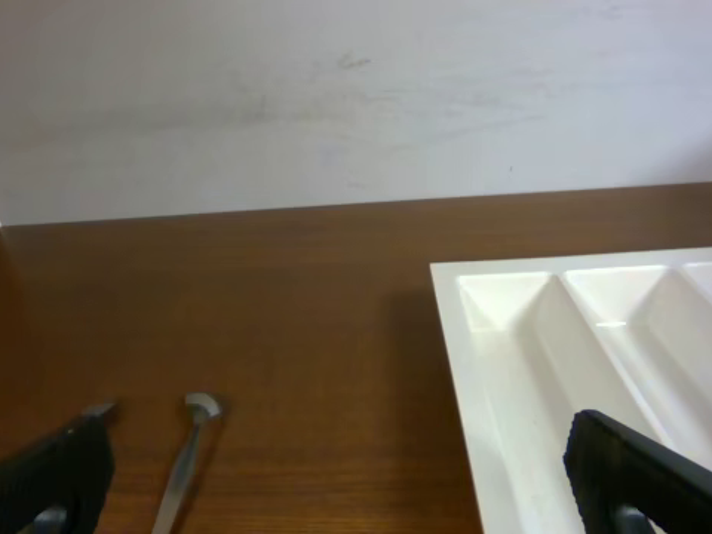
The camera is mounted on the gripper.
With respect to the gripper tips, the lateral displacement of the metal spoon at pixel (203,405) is 9.6 cm to the left.
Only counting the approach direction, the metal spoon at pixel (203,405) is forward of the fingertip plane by 18.7 cm.
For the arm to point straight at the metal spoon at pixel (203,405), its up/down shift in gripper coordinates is 16.1 cm down.
